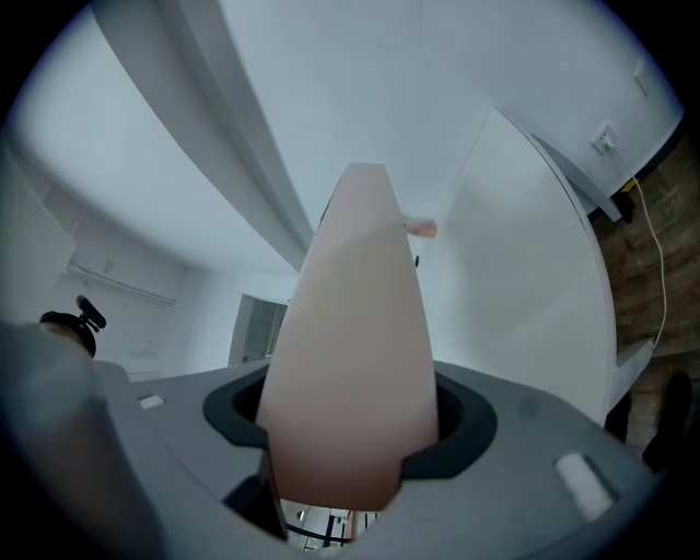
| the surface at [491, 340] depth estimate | 26.0cm |
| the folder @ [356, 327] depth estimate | 8.1cm |
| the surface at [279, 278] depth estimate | 134.2cm |
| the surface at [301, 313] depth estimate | 8.5cm |
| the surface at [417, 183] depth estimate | 48.7cm |
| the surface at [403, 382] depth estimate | 6.4cm |
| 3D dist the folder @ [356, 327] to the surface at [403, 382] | 3.4cm |
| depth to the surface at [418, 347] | 7.4cm |
